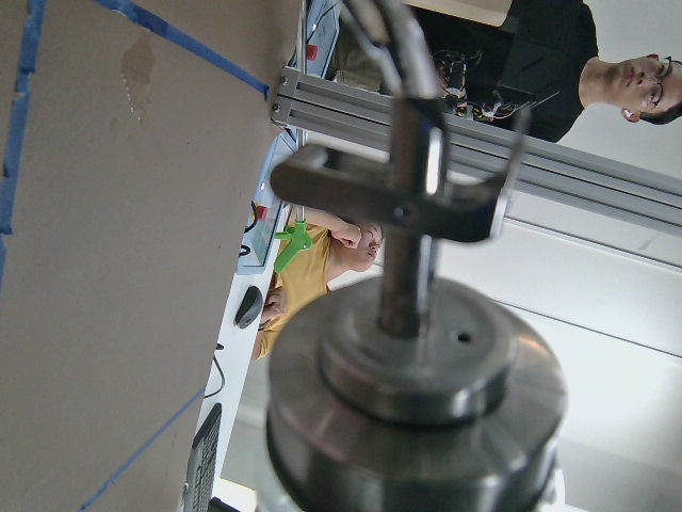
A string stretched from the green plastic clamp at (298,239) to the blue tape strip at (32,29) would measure thirty-five inches.
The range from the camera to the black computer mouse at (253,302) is forty-six inches.
